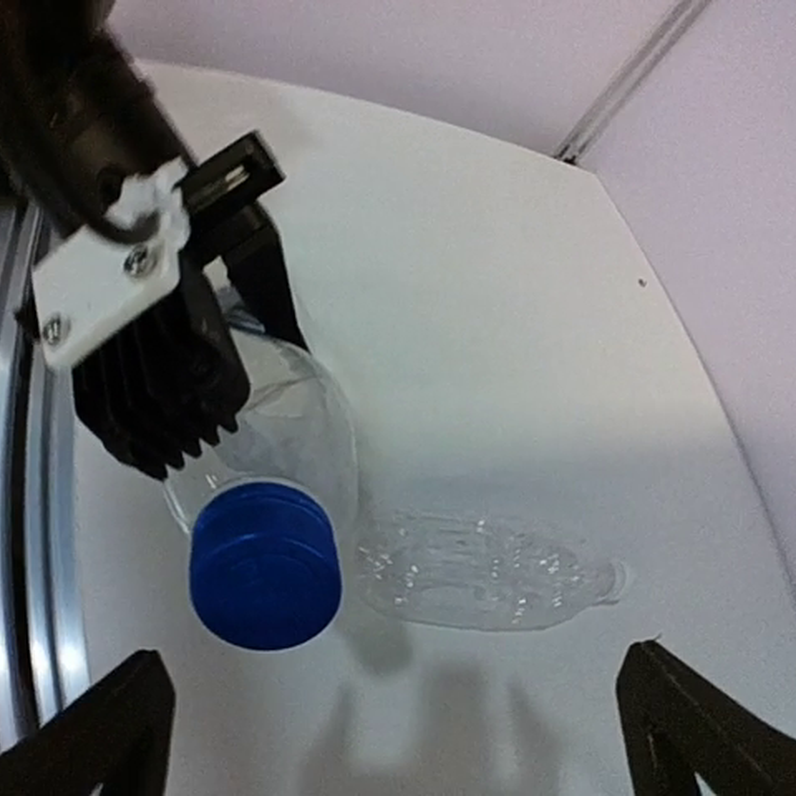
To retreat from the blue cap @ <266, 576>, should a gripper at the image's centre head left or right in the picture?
right
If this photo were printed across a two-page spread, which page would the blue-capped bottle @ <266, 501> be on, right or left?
left
